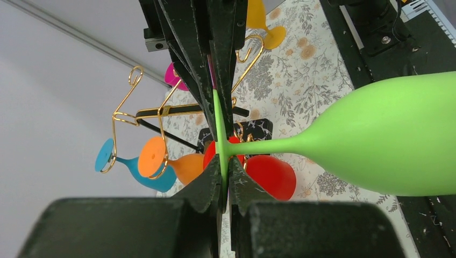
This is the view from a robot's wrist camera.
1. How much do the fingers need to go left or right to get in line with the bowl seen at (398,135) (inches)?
right: 3.6
